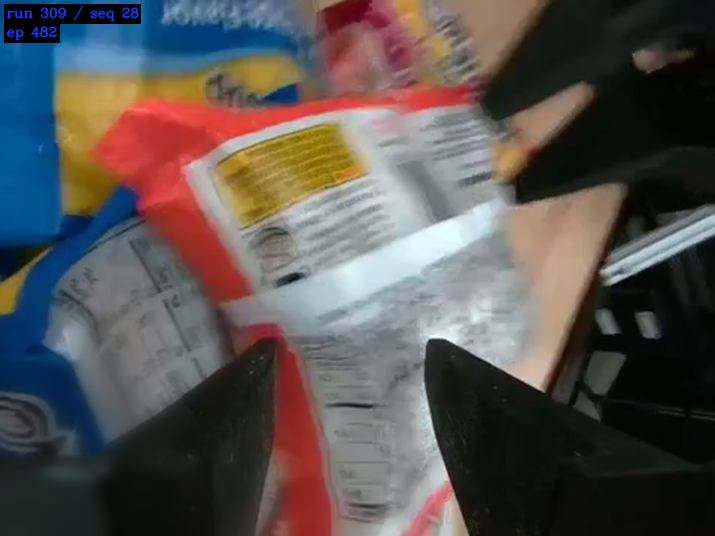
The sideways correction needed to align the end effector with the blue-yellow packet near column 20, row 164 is 6.8 cm left.
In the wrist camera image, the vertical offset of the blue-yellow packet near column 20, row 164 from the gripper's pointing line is 4.3 cm up.
